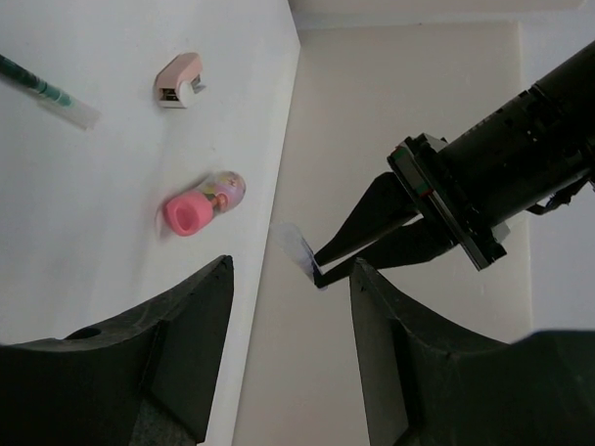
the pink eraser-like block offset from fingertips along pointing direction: 24.5 centimeters
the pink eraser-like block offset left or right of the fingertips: left by 11.3 centimeters
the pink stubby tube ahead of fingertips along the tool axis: 18.5 centimeters
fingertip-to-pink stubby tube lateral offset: left by 10.3 centimeters
